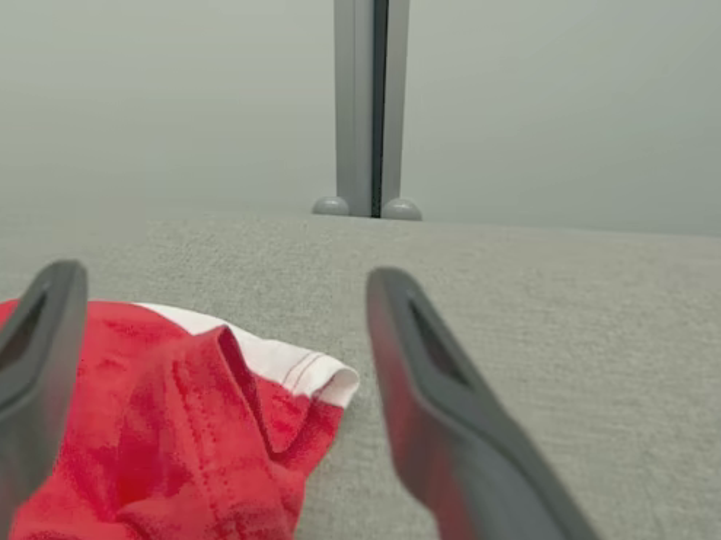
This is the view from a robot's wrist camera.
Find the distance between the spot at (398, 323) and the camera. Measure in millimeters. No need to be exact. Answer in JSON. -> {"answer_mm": 95}
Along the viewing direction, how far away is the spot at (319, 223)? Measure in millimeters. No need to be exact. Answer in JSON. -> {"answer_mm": 426}
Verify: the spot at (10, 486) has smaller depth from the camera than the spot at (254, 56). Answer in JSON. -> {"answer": true}
